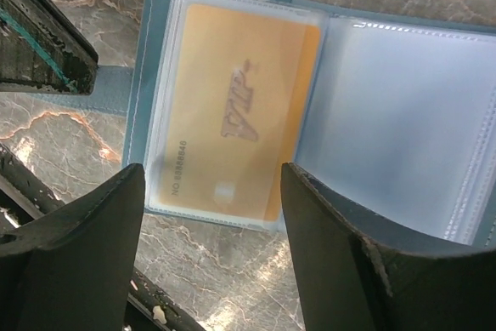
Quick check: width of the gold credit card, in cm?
5.4
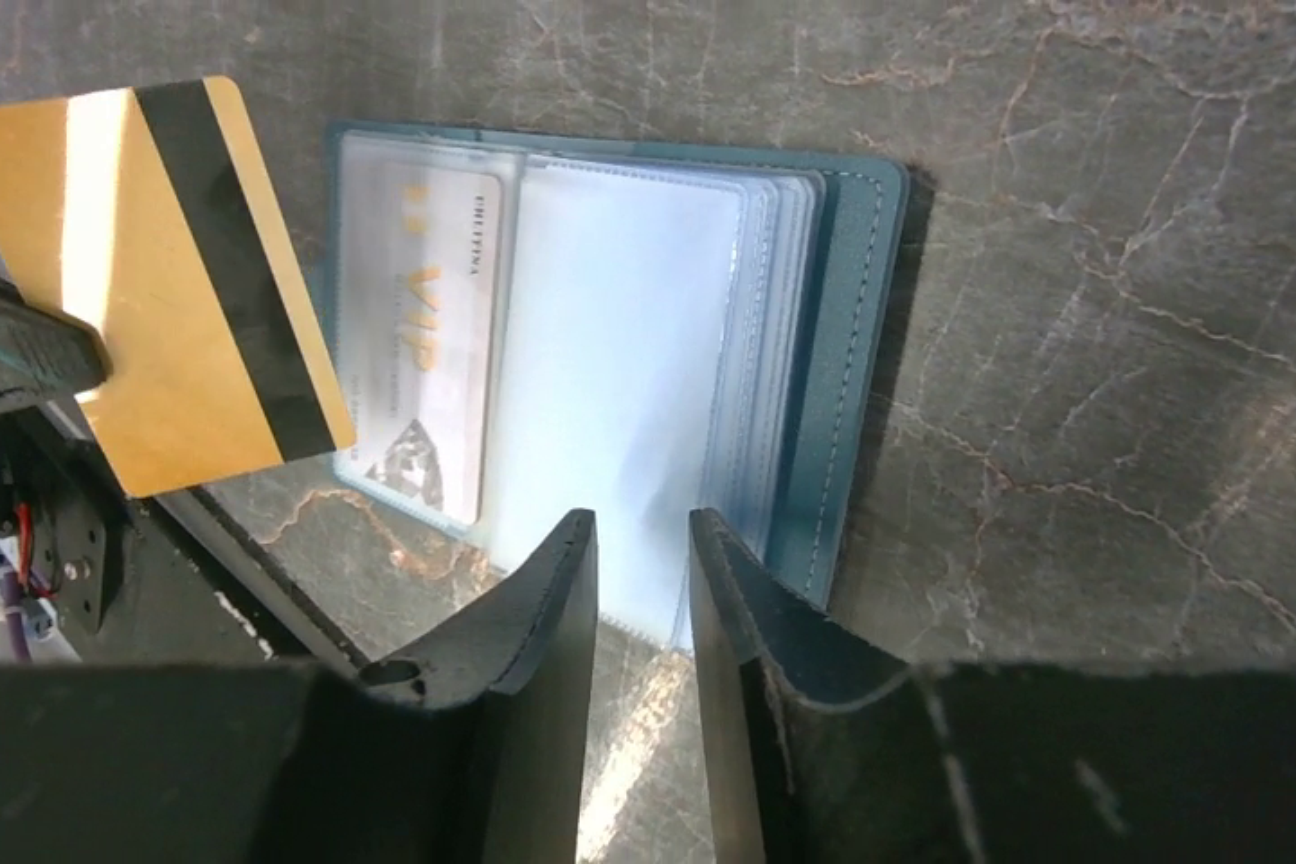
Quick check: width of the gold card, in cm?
5.2
